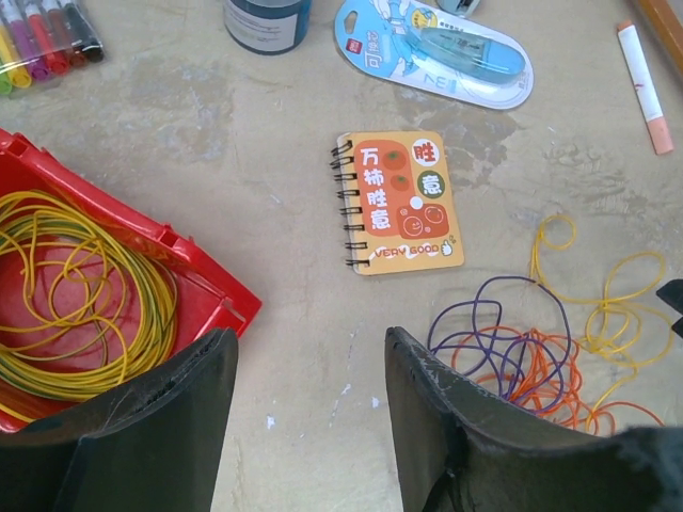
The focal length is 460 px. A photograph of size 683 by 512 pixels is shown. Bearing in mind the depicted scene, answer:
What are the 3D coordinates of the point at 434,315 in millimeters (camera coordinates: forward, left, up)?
(331, -67, -43)

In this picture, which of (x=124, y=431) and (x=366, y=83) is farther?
(x=366, y=83)

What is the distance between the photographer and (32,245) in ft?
0.912

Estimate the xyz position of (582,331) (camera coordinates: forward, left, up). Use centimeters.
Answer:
(35.1, -18.3, -5.7)

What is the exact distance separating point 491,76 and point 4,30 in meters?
0.351

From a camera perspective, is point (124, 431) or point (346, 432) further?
point (346, 432)

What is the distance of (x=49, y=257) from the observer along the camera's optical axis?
0.941 ft

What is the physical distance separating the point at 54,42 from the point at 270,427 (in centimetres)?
29.6

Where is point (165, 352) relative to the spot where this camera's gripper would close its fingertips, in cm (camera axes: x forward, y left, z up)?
(13.4, 9.9, -3.4)

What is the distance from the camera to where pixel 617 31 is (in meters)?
0.413

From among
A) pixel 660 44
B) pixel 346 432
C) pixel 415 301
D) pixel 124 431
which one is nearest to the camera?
pixel 124 431

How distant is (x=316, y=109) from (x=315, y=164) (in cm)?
4.4

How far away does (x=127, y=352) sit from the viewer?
0.264 m

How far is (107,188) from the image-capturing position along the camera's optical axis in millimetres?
306

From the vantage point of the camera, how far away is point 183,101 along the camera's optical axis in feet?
1.074

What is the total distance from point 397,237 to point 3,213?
248 mm

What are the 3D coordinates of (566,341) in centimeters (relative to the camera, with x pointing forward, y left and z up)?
(34.6, -16.9, -6.5)

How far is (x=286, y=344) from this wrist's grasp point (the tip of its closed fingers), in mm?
166

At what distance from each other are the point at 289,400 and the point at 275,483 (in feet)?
0.171

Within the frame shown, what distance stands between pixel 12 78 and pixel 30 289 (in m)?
0.143

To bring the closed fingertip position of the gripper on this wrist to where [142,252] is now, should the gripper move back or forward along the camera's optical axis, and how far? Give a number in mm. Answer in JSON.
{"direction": "forward", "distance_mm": 119}

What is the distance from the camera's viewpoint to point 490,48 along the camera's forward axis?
14.19 inches

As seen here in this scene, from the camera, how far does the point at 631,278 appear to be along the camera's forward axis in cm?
36.7

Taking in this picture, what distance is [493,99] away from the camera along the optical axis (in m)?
0.372

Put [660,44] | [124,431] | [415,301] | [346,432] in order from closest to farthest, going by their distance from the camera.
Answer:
1. [124,431]
2. [346,432]
3. [415,301]
4. [660,44]

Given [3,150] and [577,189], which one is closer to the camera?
[3,150]

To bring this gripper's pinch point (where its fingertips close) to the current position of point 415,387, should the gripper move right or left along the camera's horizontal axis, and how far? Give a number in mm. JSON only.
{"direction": "right", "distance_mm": 26}
